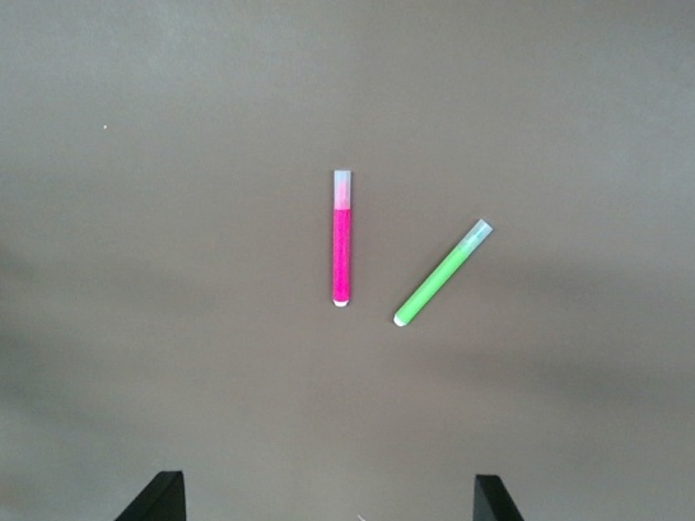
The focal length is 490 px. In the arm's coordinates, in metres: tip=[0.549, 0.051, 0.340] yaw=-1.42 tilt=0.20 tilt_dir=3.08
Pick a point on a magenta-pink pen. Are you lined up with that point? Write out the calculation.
Magenta-pink pen: pixel (343, 177)
Spot straight below the gripper: (367, 262)
Offset right in the picture: about -0.022 m
Offset up in the picture: about 0.082 m
Picture right, in the arm's axes = (cos(yaw), sin(yaw)) = (cos(-1.42), sin(-1.42)) = (0.150, -0.989)
Picture up, in the arm's axes = (-sin(yaw), cos(yaw)) = (0.989, 0.150)
Move = offset right * picture right + offset up * picture up = -0.022 * (0.150, -0.989) + 0.082 * (0.989, 0.150) = (0.078, 0.034) m
Goal = tip + move = (0.549, 0.051) + (0.078, 0.034) = (0.627, 0.085) m
Distance to move = sqrt(0.078^2 + 0.034^2) = 0.085 m
Lined up (within 0.02 m)? 0.085 >= 0.02, so no
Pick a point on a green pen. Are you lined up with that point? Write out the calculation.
Green pen: pixel (481, 229)
Spot straight below the gripper: (367, 262)
Offset right in the picture: about 0.109 m
Offset up in the picture: about 0.034 m
Picture right, in the arm's axes = (cos(yaw), sin(yaw)) = (cos(-1.42), sin(-1.42)) = (0.150, -0.989)
Picture up, in the arm's axes = (-sin(yaw), cos(yaw)) = (0.989, 0.150)
Move = offset right * picture right + offset up * picture up = 0.109 * (0.150, -0.989) + 0.034 * (0.989, 0.150) = (0.050, -0.103) m
Goal = tip + move = (0.549, 0.051) + (0.050, -0.103) = (0.599, -0.052) m
Distance to move = sqrt(0.050^2 + (-0.103)^2) = 0.114 m
Lined up (within 0.02 m)? 0.114 >= 0.02, so no
